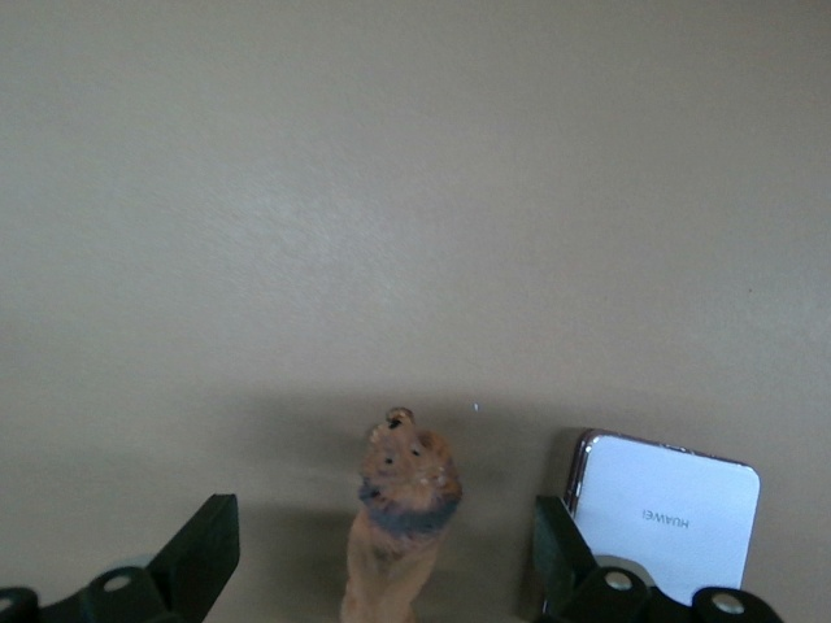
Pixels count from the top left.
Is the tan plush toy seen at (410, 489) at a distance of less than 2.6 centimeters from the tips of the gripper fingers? yes
